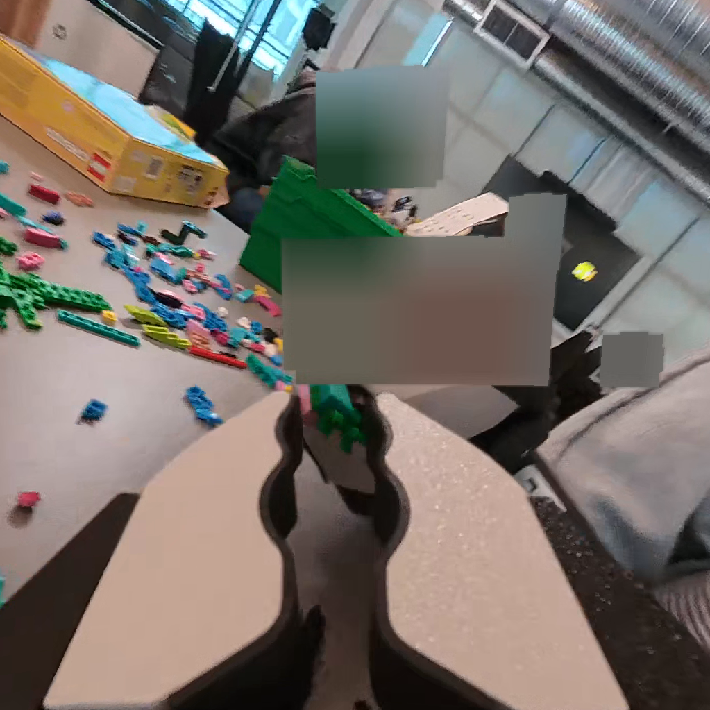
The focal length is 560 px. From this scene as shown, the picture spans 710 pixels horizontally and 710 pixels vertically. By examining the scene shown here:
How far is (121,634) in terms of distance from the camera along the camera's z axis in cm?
6.5

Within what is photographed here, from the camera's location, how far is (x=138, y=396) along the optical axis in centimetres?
29.8

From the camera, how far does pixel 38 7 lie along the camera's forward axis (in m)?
3.290

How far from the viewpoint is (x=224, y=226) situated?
32.05 inches

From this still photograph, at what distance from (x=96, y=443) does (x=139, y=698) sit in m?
0.208

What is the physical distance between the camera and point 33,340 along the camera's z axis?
28.4cm

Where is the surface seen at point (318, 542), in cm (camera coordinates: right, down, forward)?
(-2.0, 10.1, 28.3)

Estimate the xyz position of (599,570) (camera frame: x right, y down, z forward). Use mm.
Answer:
(35, 32, 78)

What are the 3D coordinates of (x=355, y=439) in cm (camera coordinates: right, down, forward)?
(0.0, 2.5, 15.2)

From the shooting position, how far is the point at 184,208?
750mm

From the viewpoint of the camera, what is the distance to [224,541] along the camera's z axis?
8.0 cm

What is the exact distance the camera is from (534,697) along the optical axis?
6.0 cm

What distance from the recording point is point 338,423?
146 mm
